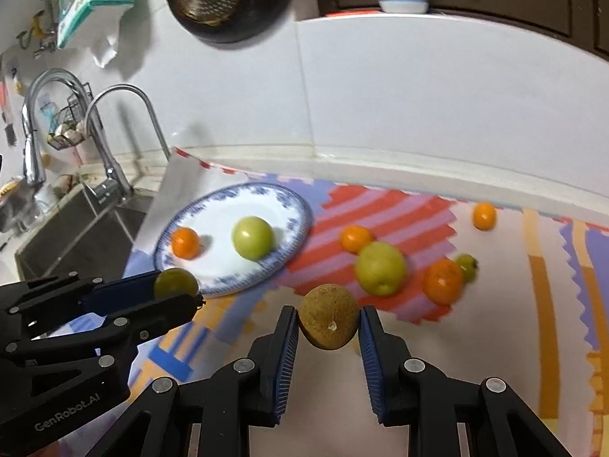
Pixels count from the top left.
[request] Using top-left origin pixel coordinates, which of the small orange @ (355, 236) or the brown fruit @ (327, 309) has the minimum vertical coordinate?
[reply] The small orange.
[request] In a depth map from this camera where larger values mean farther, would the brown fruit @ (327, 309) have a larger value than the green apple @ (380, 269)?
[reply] No.
